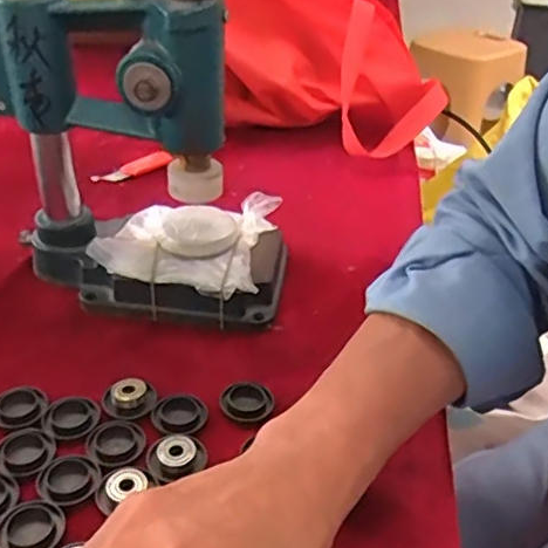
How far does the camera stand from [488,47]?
6.987 feet

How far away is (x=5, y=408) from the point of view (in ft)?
1.281

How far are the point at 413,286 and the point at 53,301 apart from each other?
0.279 meters

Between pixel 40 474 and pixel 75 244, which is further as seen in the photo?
pixel 75 244

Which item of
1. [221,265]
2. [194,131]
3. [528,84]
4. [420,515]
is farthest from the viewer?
[528,84]

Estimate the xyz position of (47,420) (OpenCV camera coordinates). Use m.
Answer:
(-0.136, 0.088, 0.385)

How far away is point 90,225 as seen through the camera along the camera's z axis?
50.5cm

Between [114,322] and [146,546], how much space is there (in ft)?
0.854

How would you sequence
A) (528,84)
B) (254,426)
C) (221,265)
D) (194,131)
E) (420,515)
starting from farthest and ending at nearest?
(528,84), (221,265), (194,131), (254,426), (420,515)

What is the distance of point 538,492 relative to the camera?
1.603 feet

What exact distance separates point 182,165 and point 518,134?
0.719 ft

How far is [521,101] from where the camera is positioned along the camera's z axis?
4.057 feet

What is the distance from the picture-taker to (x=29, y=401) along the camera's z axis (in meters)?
0.395

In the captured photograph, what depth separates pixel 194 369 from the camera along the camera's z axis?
43.4cm

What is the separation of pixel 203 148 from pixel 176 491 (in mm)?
255

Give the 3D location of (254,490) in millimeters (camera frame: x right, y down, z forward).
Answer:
(-8, 89, 263)

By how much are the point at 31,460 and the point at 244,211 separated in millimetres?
264

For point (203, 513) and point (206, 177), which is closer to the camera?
point (203, 513)

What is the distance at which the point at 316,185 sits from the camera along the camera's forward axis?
0.675 m

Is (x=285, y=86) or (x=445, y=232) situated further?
(x=285, y=86)

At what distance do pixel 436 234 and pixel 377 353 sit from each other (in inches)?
3.98

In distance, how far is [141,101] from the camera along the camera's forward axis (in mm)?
404

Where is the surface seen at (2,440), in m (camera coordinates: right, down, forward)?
(-0.157, 0.096, 0.369)
